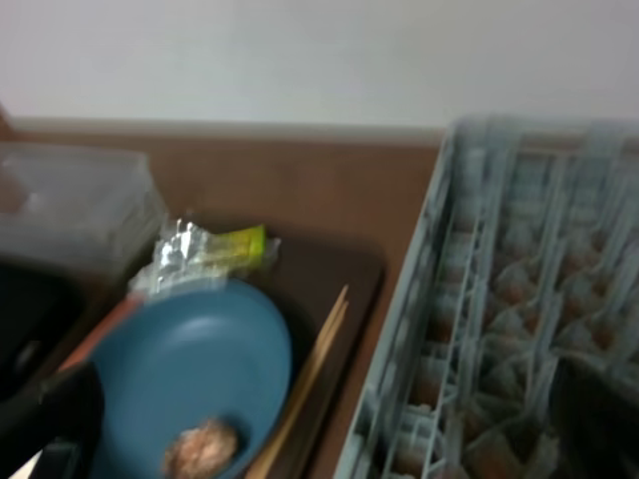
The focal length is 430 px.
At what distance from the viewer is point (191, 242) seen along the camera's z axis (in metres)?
0.503

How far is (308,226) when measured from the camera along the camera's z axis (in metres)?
0.538

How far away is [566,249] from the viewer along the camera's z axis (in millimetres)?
421

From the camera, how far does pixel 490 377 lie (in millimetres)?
351

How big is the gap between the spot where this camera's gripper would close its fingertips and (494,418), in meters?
0.293

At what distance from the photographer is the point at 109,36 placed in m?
0.708

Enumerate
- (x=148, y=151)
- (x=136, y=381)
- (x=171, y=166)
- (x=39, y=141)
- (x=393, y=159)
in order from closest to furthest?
(x=136, y=381) → (x=393, y=159) → (x=171, y=166) → (x=148, y=151) → (x=39, y=141)

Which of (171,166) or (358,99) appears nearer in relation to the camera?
(358,99)

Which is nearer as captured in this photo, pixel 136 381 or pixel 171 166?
pixel 136 381

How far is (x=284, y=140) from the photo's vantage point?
0.685 m

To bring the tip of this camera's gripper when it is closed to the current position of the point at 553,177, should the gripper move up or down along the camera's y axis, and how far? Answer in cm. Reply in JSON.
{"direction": "up", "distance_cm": 10.2}

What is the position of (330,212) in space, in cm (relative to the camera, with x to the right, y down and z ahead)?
(1.5, -3.5, 55.0)

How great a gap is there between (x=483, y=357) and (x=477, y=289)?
6.9cm

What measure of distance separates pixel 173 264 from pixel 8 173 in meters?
0.396

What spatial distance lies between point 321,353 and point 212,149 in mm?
430

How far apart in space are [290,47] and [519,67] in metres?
0.307

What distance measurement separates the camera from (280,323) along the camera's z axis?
1.274 feet

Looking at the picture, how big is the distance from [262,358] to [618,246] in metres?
0.356

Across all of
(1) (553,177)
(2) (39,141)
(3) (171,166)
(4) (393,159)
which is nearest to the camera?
(1) (553,177)

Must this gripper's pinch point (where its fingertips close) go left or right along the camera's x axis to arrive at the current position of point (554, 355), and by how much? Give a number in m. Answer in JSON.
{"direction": "right", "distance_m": 0.192}

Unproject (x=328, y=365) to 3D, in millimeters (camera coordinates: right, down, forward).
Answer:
(8, 116, 400)

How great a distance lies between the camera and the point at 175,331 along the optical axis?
44.8 centimetres

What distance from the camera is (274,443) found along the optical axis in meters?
0.350

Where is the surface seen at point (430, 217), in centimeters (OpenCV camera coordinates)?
(10.1, -2.0, 38.9)

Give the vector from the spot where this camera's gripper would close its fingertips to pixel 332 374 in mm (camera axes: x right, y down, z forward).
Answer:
(9, 88, 297)

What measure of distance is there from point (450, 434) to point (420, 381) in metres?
0.051

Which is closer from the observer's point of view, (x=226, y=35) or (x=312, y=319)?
(x=312, y=319)
